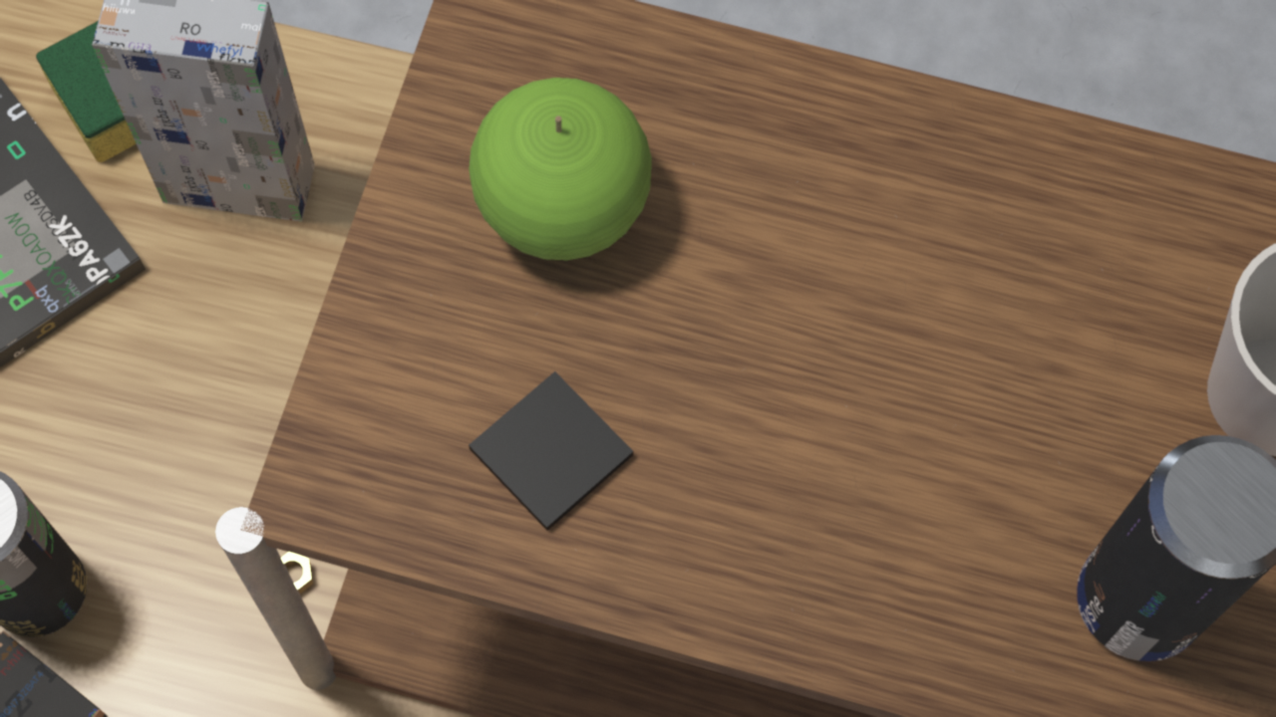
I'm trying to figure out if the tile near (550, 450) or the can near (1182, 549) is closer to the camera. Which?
The can

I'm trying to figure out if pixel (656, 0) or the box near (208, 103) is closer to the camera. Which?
The box near (208, 103)

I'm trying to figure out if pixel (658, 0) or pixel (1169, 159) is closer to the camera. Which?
Pixel (1169, 159)

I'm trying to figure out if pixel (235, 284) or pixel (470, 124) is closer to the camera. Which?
Pixel (470, 124)

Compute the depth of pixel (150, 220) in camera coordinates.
Approximately 1220 millimetres

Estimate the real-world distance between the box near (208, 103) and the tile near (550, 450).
Approximately 320 millimetres

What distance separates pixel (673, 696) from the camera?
Approximately 1111 millimetres

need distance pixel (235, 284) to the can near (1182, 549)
Approximately 626 millimetres

